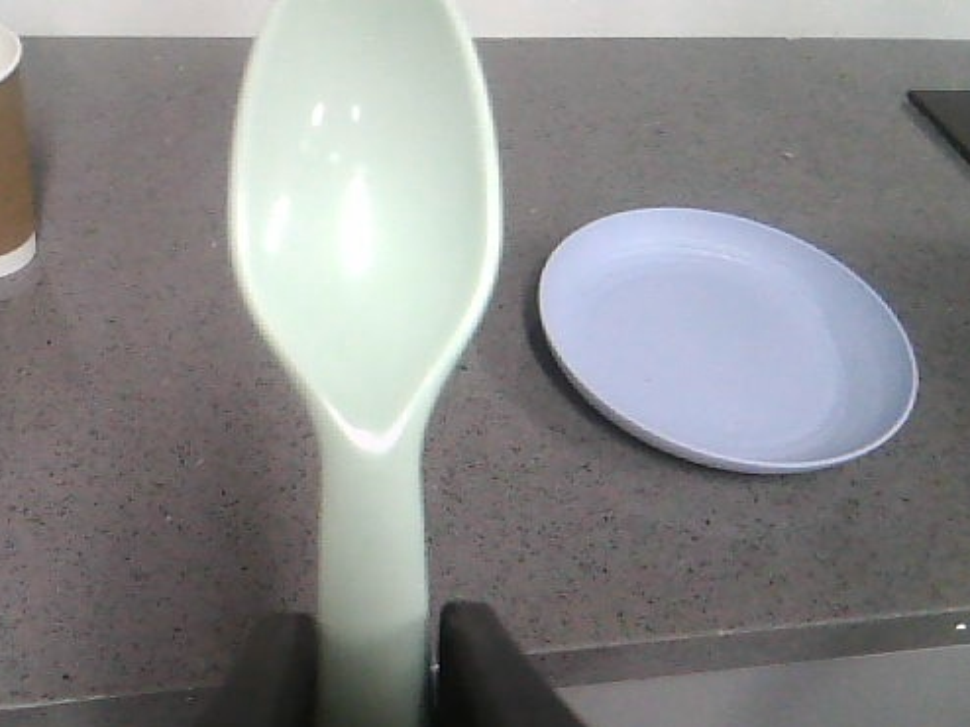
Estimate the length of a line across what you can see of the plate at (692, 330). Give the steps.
Physical size ≈ 22.5 cm
Endpoints: (540, 280), (912, 404)
Apparent size = √((912 − 540)² + (404 − 280)²) = 392 px
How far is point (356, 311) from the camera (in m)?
0.135
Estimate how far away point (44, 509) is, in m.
0.499
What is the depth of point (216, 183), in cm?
69.8
